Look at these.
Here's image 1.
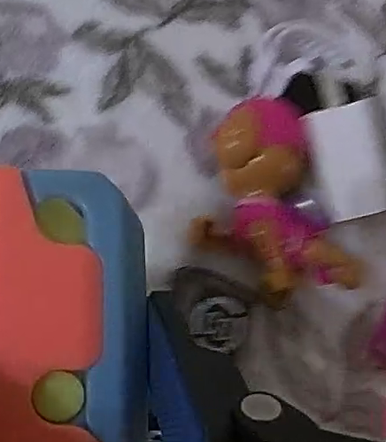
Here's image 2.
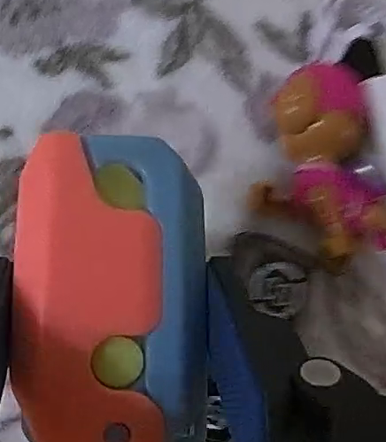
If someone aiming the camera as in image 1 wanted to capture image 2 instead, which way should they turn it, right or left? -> left
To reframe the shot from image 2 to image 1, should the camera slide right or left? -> right
